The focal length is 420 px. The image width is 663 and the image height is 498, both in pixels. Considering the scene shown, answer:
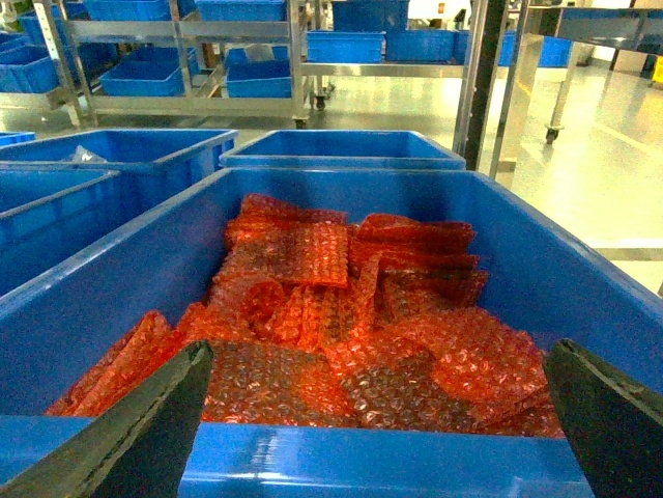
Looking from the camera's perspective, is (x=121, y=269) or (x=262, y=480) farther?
(x=121, y=269)

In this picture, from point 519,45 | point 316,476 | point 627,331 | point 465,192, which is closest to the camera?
point 316,476

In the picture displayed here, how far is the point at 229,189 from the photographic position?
0.53 meters

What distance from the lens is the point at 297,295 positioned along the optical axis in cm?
38.1

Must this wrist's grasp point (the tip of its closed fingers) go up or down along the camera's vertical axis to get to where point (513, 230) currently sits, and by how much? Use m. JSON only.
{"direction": "up", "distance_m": 0.048}

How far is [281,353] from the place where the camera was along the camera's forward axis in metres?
0.29

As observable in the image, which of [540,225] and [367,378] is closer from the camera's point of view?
[367,378]

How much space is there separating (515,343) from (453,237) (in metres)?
0.21

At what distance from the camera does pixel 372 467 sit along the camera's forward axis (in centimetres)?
12.3

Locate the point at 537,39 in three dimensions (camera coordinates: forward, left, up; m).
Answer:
(0.722, -0.349, 0.382)

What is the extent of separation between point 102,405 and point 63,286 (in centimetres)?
7.2

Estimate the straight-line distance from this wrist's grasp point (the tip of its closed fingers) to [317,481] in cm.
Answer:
4.8

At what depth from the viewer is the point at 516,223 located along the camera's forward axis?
0.38 meters

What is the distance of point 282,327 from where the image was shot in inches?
13.21

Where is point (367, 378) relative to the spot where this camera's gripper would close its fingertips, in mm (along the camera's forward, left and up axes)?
(172, -10, -56)

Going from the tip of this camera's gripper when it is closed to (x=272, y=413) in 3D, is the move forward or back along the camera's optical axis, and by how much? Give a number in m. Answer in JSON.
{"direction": "forward", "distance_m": 0.133}

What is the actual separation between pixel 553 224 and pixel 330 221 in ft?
0.86

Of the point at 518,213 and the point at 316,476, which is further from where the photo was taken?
the point at 518,213

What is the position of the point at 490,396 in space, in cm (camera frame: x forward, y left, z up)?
(25.3, -9.3, -8.5)

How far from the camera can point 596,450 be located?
8.4 centimetres

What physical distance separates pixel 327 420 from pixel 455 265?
285 millimetres

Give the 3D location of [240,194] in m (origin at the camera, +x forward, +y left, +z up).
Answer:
(0.563, 0.131, 0.086)

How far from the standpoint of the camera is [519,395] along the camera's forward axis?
0.25 meters

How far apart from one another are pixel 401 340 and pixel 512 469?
18.3cm

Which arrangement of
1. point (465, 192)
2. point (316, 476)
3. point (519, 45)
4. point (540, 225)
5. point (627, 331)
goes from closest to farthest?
point (316, 476) < point (627, 331) < point (540, 225) < point (465, 192) < point (519, 45)

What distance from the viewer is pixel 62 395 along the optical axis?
0.24 metres

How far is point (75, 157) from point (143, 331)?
2.153ft
